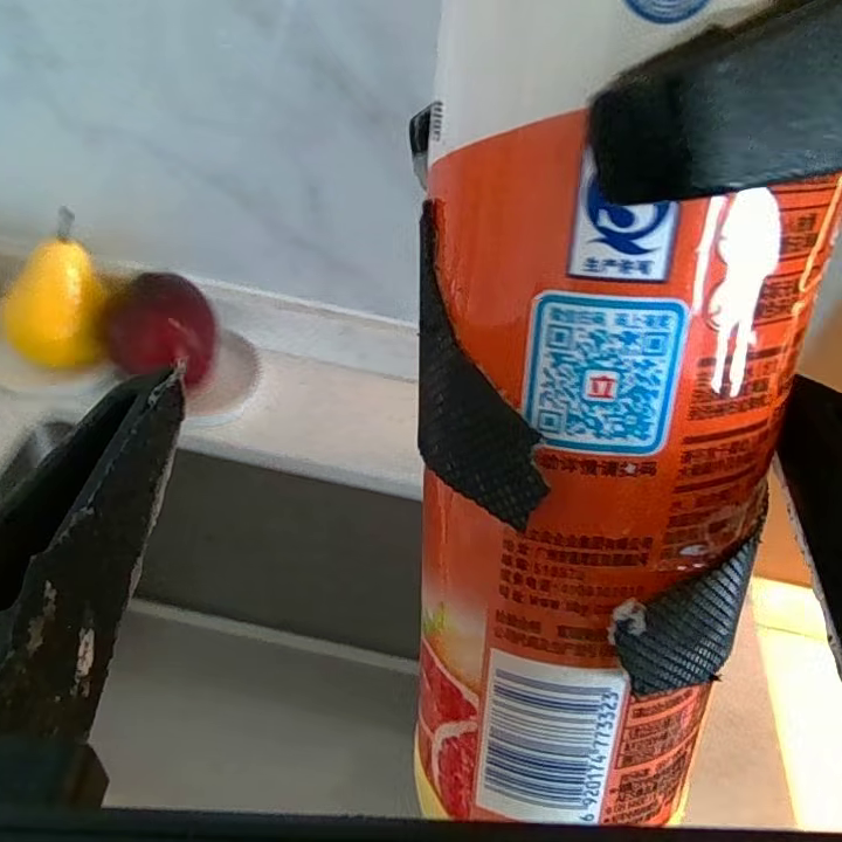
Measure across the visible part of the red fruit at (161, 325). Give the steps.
Actual span ≈ 7.4 cm
Edges: (106, 313), (215, 338)
Apparent span = sqrt((215 - 106)^2 + (338 - 313)^2) = 112 px
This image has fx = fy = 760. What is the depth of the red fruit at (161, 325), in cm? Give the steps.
Depth = focal length * actual span / apparent span = 760 * 7.4 / 112 = 50.2 cm
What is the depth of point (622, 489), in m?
0.095
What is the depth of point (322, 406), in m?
0.557
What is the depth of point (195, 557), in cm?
58.9
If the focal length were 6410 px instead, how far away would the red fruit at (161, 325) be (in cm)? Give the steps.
Depth = focal length * actual span / apparent span = 6410 * 7.4 / 112 = 423.5 cm
